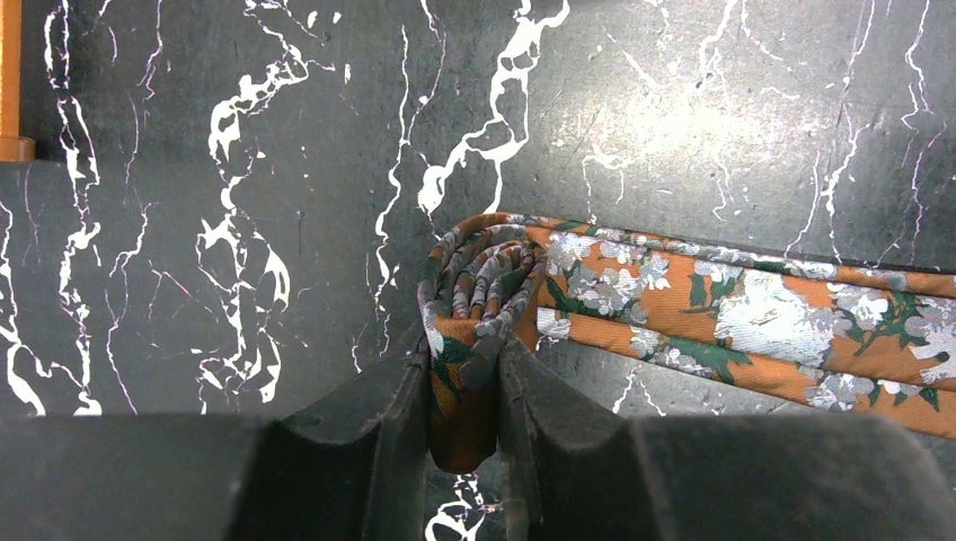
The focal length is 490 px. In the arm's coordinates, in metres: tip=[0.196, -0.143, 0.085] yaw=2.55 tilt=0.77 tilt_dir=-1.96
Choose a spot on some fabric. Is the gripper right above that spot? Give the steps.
Fabric: pixel (824, 335)
Spot straight below the gripper: (461, 333)
Error right in the picture ≈ 0.127 m
Error up in the picture ≈ -0.008 m
Picture right, in the arm's axes = (cos(yaw), sin(yaw)) = (cos(2.55), sin(2.55)) = (-0.830, 0.558)
Picture up, in the arm's axes = (-sin(yaw), cos(yaw)) = (-0.558, -0.830)
Move = error right · picture right + error up · picture up = 0.127 · (-0.830, 0.558) + (-0.008) · (-0.558, -0.830) = (-0.101, 0.078) m
Goal = tip + move = (0.196, -0.143) + (-0.101, 0.078) = (0.095, -0.065) m
Length of the move = √((-0.101)² + 0.078²) = 0.128 m
Lined up (within 0.02 m)? 0.128 ≥ 0.02, so no
